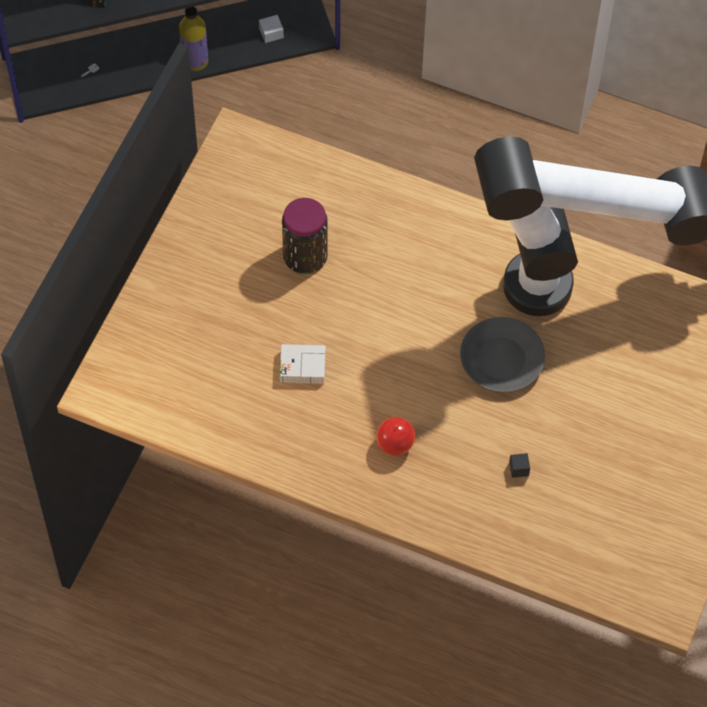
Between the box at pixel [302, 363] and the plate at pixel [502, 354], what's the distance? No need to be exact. The vector from the box at pixel [302, 363] to the plate at pixel [502, 354] has a length of 0.4 m.
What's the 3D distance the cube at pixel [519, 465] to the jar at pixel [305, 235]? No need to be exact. The direct distance between the cube at pixel [519, 465] and the jar at pixel [305, 235] works out to 0.6 m.
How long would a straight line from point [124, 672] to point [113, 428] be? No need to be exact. Measured in 3D, the distance from point [124, 672] to point [113, 428] is 0.9 m.
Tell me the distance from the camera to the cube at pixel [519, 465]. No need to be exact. The estimated depth of the cube at pixel [519, 465] from the camera is 4.1 m.
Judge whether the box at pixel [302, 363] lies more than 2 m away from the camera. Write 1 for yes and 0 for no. 1
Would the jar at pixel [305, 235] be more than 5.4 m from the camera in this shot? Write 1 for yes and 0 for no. 0
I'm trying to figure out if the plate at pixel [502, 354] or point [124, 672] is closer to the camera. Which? Between the plate at pixel [502, 354] and point [124, 672], the one that comes first in depth is the plate at pixel [502, 354].
